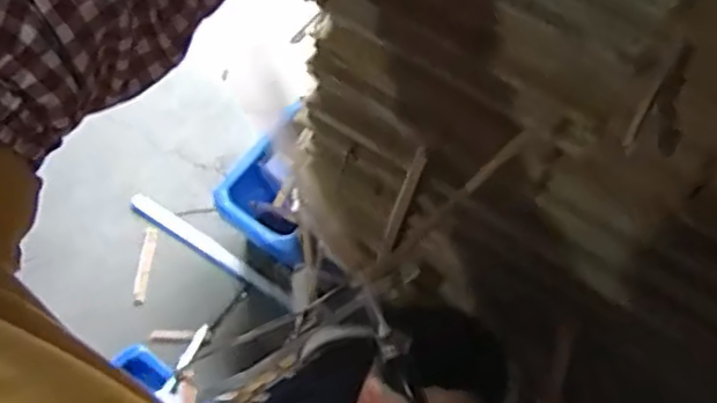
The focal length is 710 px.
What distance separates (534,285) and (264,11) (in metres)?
0.746

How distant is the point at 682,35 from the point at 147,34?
1.009 ft

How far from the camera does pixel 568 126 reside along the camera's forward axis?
0.542 metres

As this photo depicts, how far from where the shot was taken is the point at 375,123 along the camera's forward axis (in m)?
0.669

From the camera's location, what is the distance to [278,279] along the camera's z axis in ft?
3.476

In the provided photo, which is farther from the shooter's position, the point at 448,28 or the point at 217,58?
the point at 217,58

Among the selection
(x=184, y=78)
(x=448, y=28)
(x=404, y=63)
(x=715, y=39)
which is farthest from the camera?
(x=184, y=78)

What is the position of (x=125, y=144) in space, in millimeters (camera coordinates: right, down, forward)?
(-377, -92, 1152)

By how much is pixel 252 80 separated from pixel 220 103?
0.224 ft

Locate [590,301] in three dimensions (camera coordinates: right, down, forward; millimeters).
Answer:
(214, 93, 659)

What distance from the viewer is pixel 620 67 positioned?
0.456 metres

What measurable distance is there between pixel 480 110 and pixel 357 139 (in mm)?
168

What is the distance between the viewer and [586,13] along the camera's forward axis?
0.448 m

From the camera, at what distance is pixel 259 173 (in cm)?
100.5

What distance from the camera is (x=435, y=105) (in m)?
0.597

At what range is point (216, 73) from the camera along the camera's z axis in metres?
1.217

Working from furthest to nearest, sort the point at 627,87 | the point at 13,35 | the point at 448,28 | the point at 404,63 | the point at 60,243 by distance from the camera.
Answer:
1. the point at 60,243
2. the point at 404,63
3. the point at 448,28
4. the point at 627,87
5. the point at 13,35

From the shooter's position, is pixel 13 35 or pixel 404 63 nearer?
pixel 13 35

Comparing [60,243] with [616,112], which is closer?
[616,112]

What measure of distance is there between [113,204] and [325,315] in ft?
1.691

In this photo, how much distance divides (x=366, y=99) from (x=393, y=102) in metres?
0.033

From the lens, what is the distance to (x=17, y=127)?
24.9 centimetres

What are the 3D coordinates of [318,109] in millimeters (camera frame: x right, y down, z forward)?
(-40, -91, 707)
